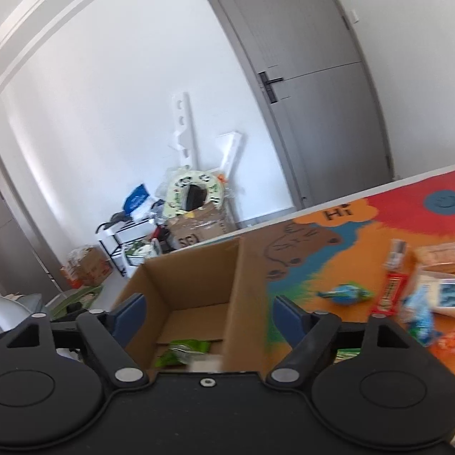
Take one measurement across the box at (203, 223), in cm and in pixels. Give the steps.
Real size ≈ 40.8 cm
Endpoints: (173, 236), (228, 213)
Size in the image = √((228 - 173)² + (236 - 213)²) = 60 px
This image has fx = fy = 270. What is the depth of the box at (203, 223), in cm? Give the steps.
Distance from the camera = focal length · real size / size in the image = 270 · 40.8 / 60 = 183.6 cm
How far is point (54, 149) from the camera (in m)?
2.044
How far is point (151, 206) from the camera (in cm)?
202.3
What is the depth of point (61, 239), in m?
2.526
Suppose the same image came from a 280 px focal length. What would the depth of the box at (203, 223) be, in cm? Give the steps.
Distance from the camera = focal length · real size / size in the image = 280 · 40.8 / 60 = 190.4 cm
